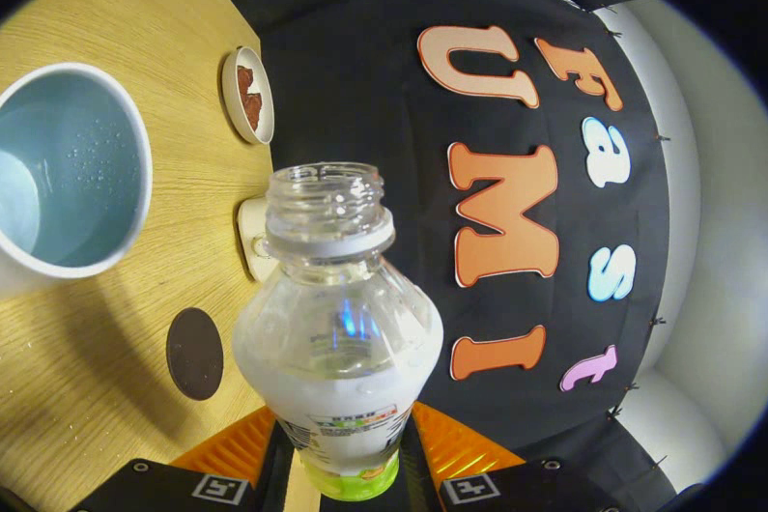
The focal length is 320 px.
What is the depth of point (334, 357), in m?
0.076
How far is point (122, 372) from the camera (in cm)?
18.7
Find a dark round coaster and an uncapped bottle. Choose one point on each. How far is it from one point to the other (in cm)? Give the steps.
Dark round coaster: pixel (194, 355), depth ≈ 29.2 cm
Uncapped bottle: pixel (337, 327), depth ≈ 7.9 cm
Offset across the image ≈ 17.8 cm
Depth offset = 29.2 − 7.9 = 21.3 cm
Total distance = √(offset across the image² + depth offset²) = √(17.8² + 21.3²) = 27.8 cm
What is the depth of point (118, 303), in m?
0.201
